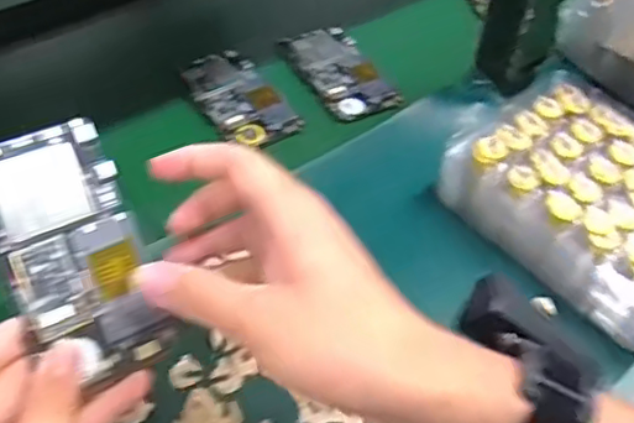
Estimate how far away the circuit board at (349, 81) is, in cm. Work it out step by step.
Endpoints: (279, 43), (405, 102)
Real size ≈ 12.6 cm
Apparent size = sqrt((405 - 279)^2 + (102 - 43)^2) = 139 px
Focal length ≈ 740 px
Distance from the camera = focal length * real size / apparent size = 740 * 12.6 / 139 = 67.1 cm
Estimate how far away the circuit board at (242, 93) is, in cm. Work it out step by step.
Endpoints: (200, 58), (274, 142)
Real size ≈ 9.6 cm
Apparent size = sqrt((274 - 200)^2 + (142 - 58)^2) = 112 px
Distance from the camera = focal length * real size / apparent size = 740 * 9.6 / 112 = 63.4 cm
